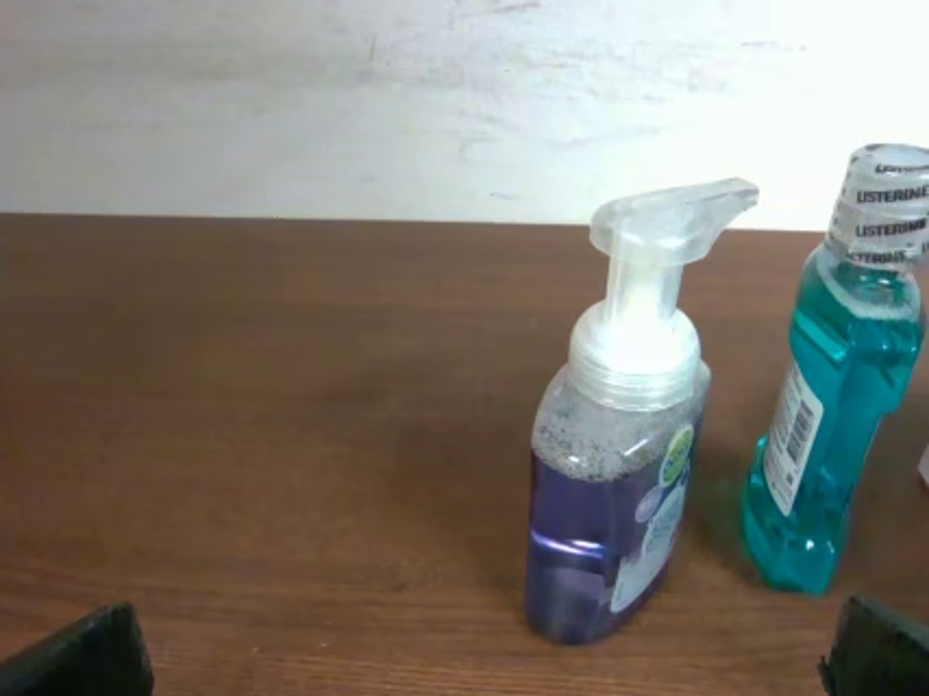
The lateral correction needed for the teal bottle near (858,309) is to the right.
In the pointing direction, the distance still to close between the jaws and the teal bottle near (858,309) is 14.8 centimetres.
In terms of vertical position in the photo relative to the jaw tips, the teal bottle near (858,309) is further up.
